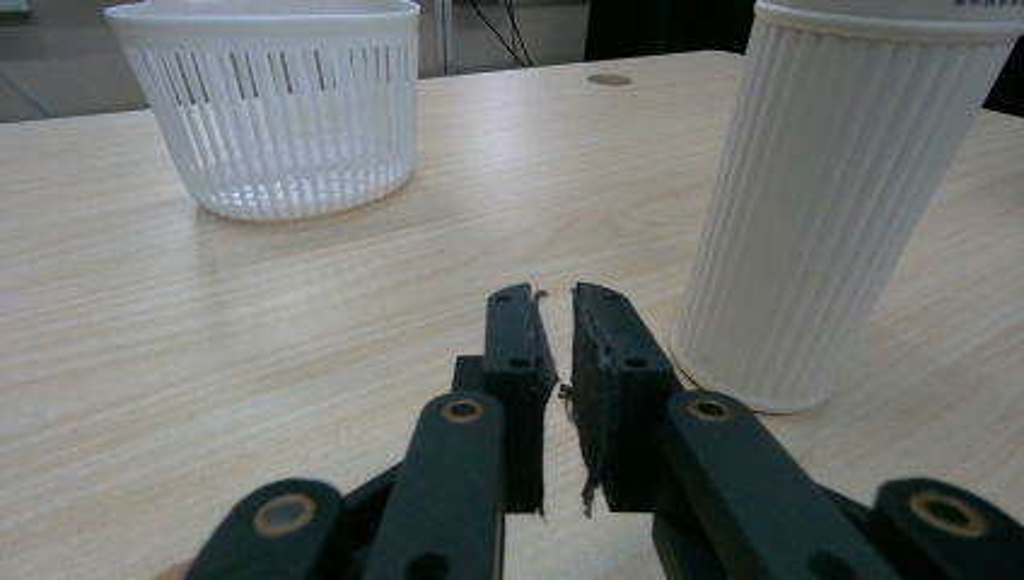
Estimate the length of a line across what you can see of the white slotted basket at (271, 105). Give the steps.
Real size: about 12.5 cm
Opposite edges: (153, 109), (416, 109)
Apparent size = 416 - 153 = 263 px
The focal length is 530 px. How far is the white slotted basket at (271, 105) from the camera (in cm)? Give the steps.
Distance from the camera = focal length * real size / apparent size = 530 * 12.5 / 263 = 25.2 cm
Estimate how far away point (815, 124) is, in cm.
13.2
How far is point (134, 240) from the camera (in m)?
0.27
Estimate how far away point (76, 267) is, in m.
0.25
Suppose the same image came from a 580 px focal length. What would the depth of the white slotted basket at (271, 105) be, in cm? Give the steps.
Distance from the camera = focal length * real size / apparent size = 580 * 12.5 / 263 = 27.6 cm
